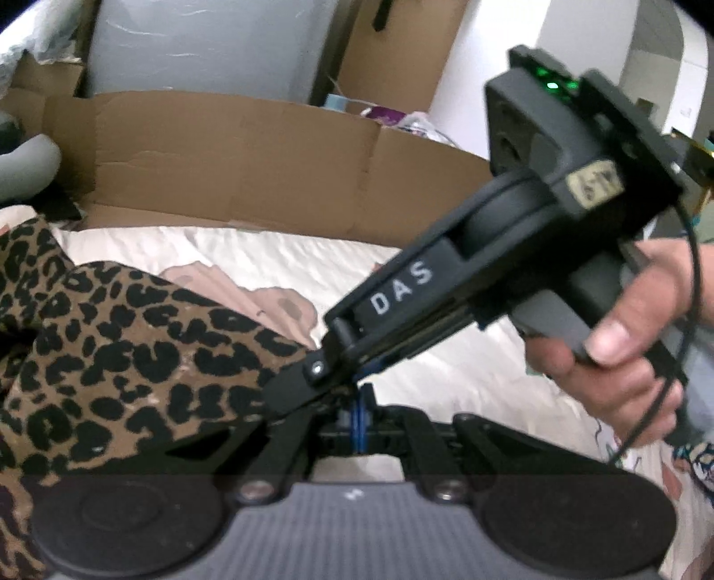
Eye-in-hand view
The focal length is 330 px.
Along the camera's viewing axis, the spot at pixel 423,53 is 61.3 cm out.
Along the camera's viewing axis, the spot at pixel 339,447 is 10.0 cm out.
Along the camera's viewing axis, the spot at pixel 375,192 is 50.2 cm out.
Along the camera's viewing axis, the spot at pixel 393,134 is 44.2 cm out.
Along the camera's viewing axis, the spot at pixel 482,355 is 41.6 cm out.
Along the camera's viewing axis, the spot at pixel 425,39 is 58.8 cm out.
